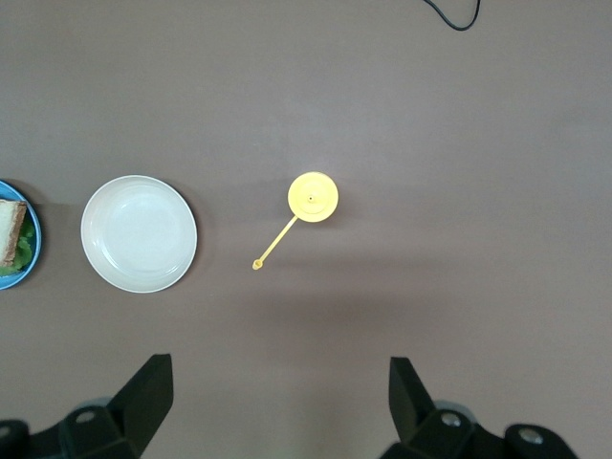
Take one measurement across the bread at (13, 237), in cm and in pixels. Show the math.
Real size ≈ 10.1 cm
Endpoints: (13, 201), (13, 262)
Size in pixels = 262 - 201 = 61 px
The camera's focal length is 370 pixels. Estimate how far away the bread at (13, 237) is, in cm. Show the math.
Distance = focal length · real size / size in pixels = 370 · 10.1 / 61 = 61.3 cm
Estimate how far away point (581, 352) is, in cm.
63.0
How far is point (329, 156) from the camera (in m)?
0.608
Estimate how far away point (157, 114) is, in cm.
61.3
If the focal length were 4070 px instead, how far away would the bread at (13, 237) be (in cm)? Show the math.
Distance = focal length · real size / size in pixels = 4070 · 10.1 / 61 = 673.9 cm
